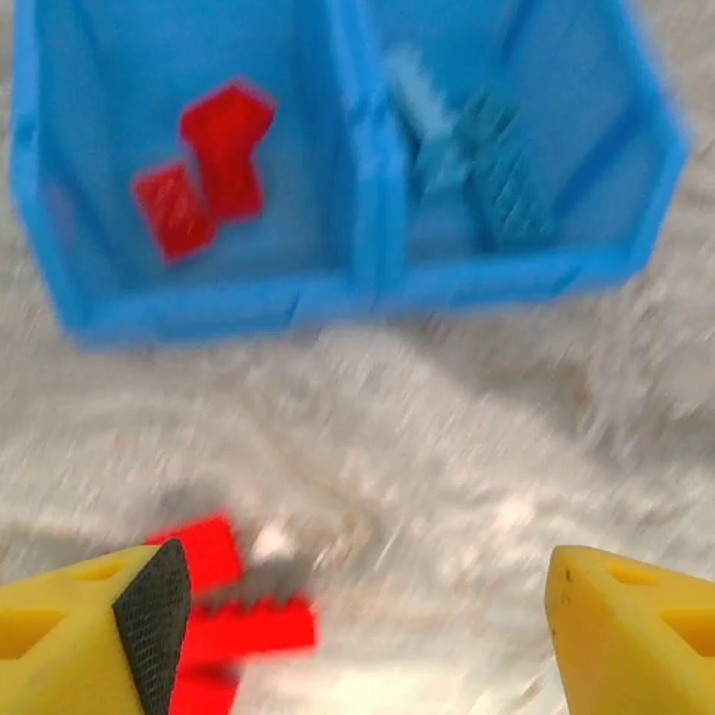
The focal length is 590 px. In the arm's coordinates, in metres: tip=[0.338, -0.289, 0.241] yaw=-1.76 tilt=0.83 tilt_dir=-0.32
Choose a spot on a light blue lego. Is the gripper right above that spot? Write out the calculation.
Light blue lego: at (441, 167)
Spot straight below the gripper: (302, 584)
Offset right in the picture ≈ 0.076 m
Offset up in the picture ≈ 0.240 m
Picture right, in the arm's axes = (cos(yaw), sin(yaw)) = (cos(-1.76), sin(-1.76)) = (-0.188, -0.982)
Picture up, in the arm's axes = (-sin(yaw), cos(yaw)) = (0.982, -0.188)
Move = offset right × picture right + offset up × picture up = 0.076 × (-0.188, -0.982) + 0.240 × (0.982, -0.188) = (0.221, -0.120) m
Goal = tip + move = (0.338, -0.289) + (0.221, -0.120) = (0.559, -0.409) m
Length of the move = √(0.221² + (-0.120)²) = 0.251 m
Lined up (within 0.02 m)? 0.251 ≥ 0.02, so no
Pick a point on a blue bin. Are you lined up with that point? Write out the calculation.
Blue bin: at (344, 245)
Spot straight below the gripper: (302, 584)
Offset right in the picture ≈ 0.014 m
Offset up in the picture ≈ 0.162 m
Picture right, in the arm's axes = (cos(yaw), sin(yaw)) = (cos(-1.76), sin(-1.76)) = (-0.188, -0.982)
Picture up, in the arm's axes = (-sin(yaw), cos(yaw)) = (0.982, -0.188)
Move = offset right × picture right + offset up × picture up = 0.014 × (-0.188, -0.982) + 0.162 × (0.982, -0.188) = (0.156, -0.044) m
Goal = tip + move = (0.338, -0.289) + (0.156, -0.044) = (0.494, -0.333) m
Length of the move = √(0.156² + (-0.044)²) = 0.162 m
Lined up (within 0.02 m)? 0.162 ≥ 0.02, so no
